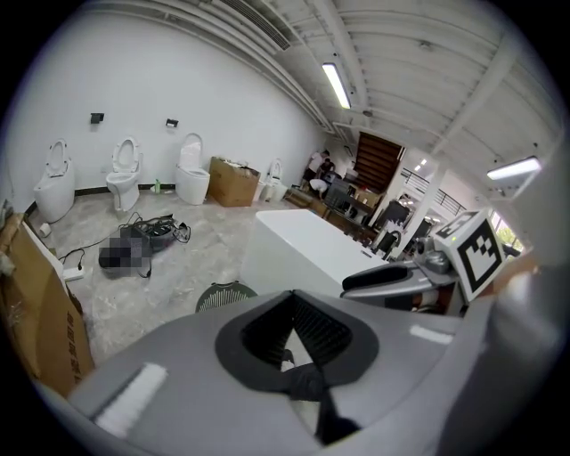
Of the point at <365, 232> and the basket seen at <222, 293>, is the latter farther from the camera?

No.

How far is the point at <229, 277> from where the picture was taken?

Approx. 982 millimetres.

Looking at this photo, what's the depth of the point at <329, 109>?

Approx. 2847 millimetres.

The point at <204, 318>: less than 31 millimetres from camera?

No.

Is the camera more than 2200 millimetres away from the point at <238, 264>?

No.

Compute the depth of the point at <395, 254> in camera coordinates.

Approx. 2629 millimetres.

